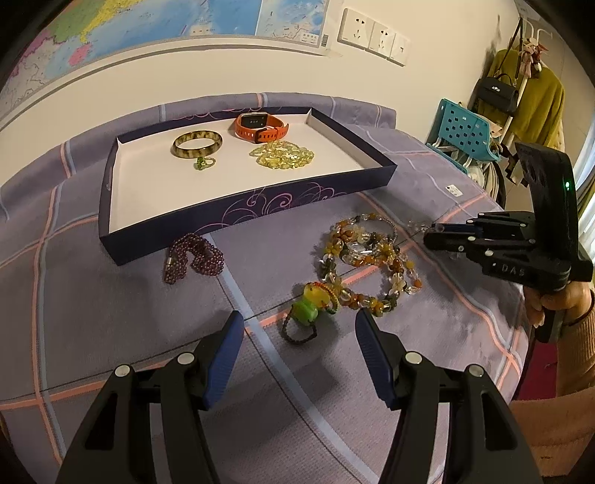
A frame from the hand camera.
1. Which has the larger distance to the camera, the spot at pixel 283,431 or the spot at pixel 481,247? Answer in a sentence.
Depth comparison of the spot at pixel 283,431 and the spot at pixel 481,247: the farther is the spot at pixel 481,247.
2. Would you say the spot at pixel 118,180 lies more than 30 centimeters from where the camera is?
nope
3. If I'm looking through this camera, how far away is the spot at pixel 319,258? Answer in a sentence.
The spot at pixel 319,258 appears at a camera distance of 16.9 centimeters.
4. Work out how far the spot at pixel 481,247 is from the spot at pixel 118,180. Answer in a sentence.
Going straight from the spot at pixel 481,247 to the spot at pixel 118,180 covers 35.4 centimeters.
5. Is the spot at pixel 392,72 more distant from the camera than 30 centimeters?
yep
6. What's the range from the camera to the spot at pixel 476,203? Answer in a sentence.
The spot at pixel 476,203 has a depth from the camera of 30.9 centimeters.
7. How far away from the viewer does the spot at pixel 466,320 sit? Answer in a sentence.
Looking through the camera, the spot at pixel 466,320 is about 15.2 centimeters away.
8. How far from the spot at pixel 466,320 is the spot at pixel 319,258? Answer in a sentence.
Measured in 3D, the distance from the spot at pixel 319,258 to the spot at pixel 466,320 is 14.0 centimeters.
